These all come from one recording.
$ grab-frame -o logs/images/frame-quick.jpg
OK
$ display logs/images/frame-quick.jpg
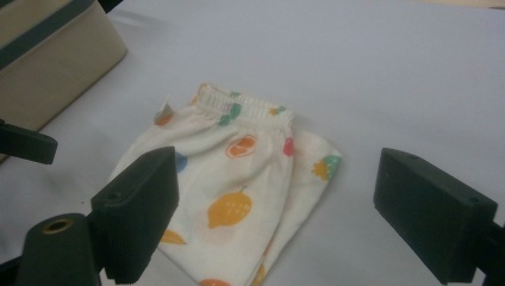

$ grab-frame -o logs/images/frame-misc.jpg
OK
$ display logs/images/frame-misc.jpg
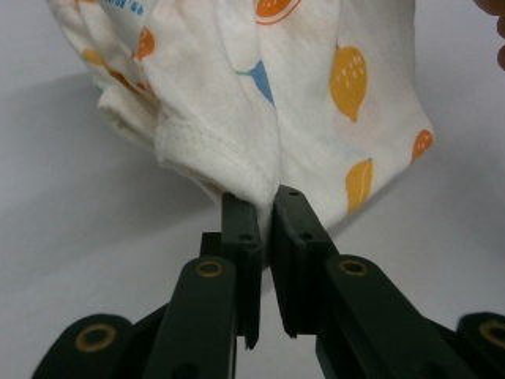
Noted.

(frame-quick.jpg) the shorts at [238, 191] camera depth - 19.5cm
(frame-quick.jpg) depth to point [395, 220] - 8.3cm
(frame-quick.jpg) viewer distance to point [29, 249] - 5.3cm
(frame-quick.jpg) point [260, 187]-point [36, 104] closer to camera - point [260, 187]
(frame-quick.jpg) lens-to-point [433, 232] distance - 7.0cm
